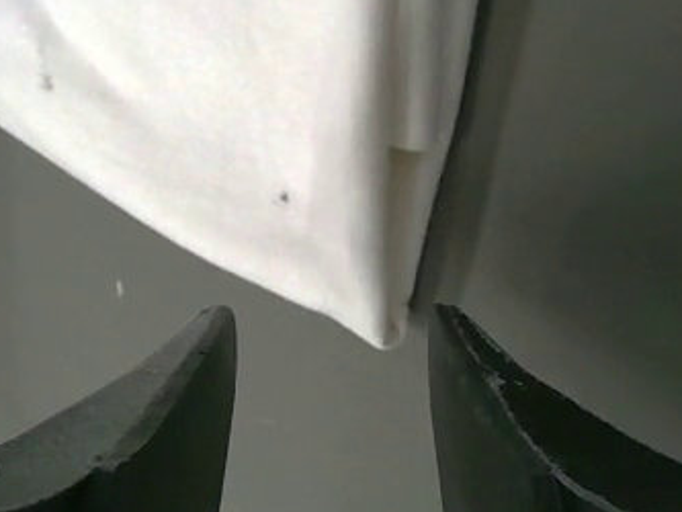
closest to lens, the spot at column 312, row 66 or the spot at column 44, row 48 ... spot at column 312, row 66
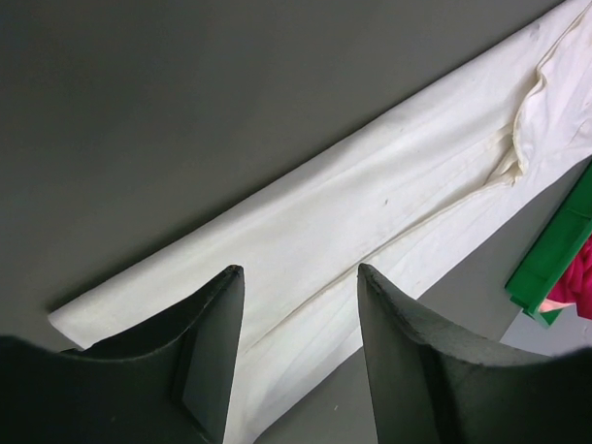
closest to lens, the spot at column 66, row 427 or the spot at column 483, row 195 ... spot at column 66, row 427
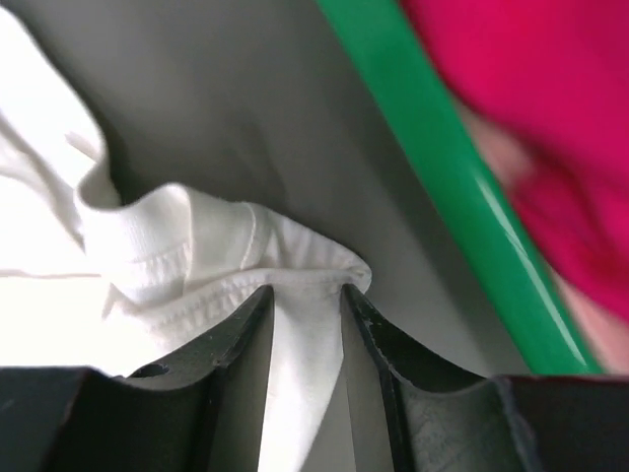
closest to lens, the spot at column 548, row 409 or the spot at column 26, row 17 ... spot at column 548, row 409
